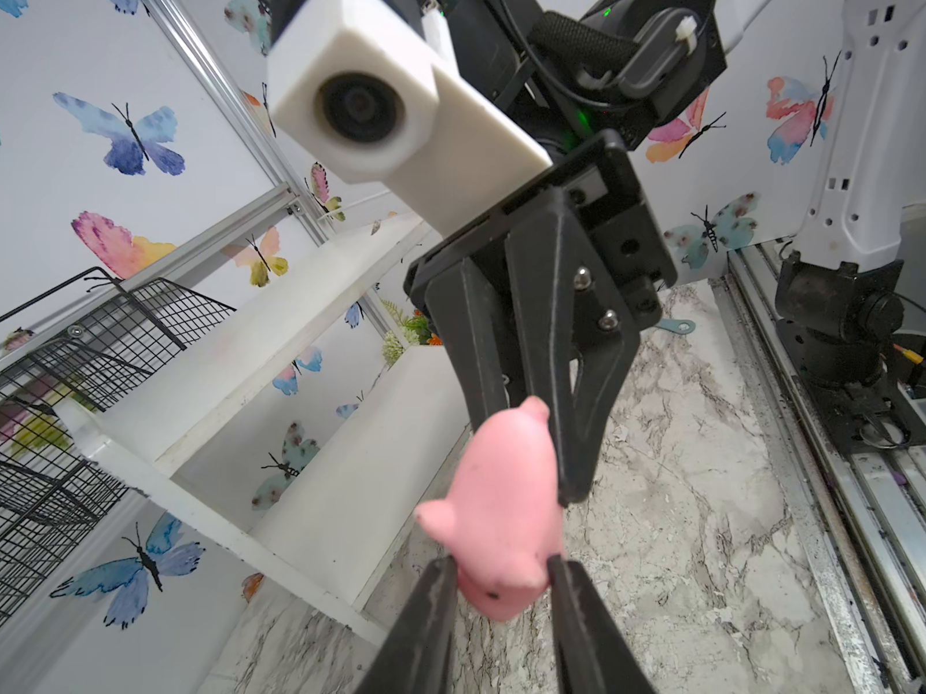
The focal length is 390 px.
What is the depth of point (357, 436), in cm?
46.0
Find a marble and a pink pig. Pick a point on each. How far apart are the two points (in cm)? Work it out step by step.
Marble: pixel (682, 536), depth ≈ 39.5 cm
Pink pig: pixel (496, 521), depth ≈ 8.7 cm
Difference in the image plane ≈ 23.1 cm
Depth difference = 39.5 - 8.7 = 30.8 cm
Distance = √(difference in the image plane² + depth difference²) = √(23.1² + 30.8²) = 38.5 cm
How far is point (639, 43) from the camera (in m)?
0.17
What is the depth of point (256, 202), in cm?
66.4
